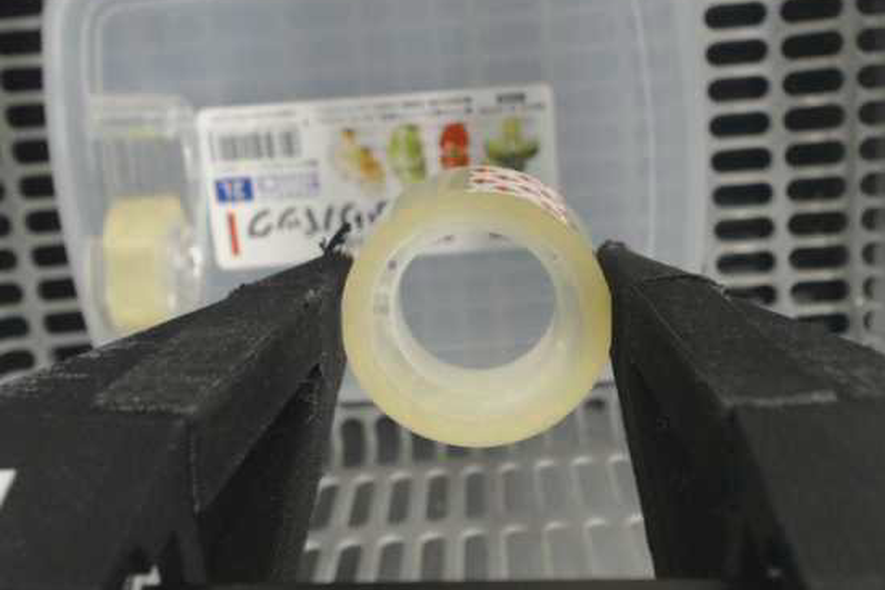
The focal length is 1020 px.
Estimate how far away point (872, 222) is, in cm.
41.1
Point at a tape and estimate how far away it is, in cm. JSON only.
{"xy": [145, 227], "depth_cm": 30.4}
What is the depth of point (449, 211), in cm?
15.5
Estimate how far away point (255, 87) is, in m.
0.324
